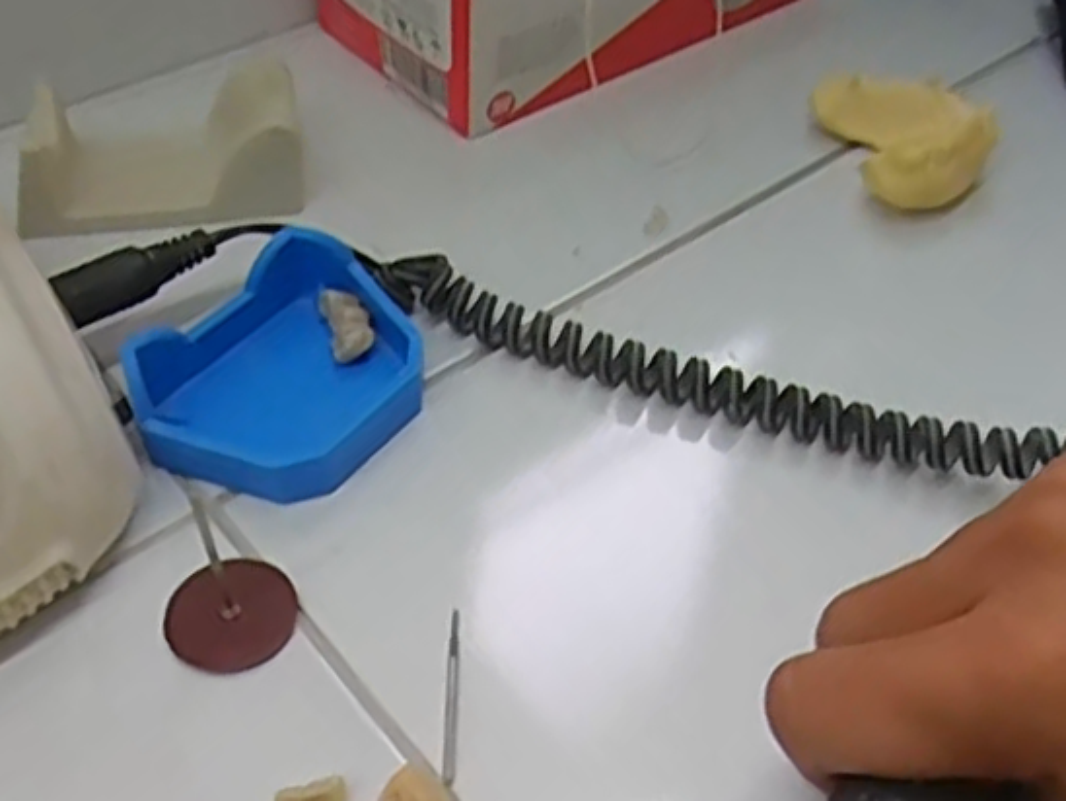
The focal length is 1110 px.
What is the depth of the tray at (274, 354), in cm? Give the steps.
Endpoints: (155, 464), (389, 296)
Actual size ≈ 7.9 cm
Size in the image = √((389 - 155)² + (464 - 296)²) = 288 px
Distance = focal length · actual size / size in the image = 1110 · 7.9 / 288 = 30.4 cm
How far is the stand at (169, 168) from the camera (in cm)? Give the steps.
Endpoints: (19, 168), (301, 136)
Actual size ≈ 9.3 cm
Size in the image = √((301 - 19)² + (168 - 136)²) = 284 px
Distance = focal length · actual size / size in the image = 1110 · 9.3 / 284 = 36.3 cm
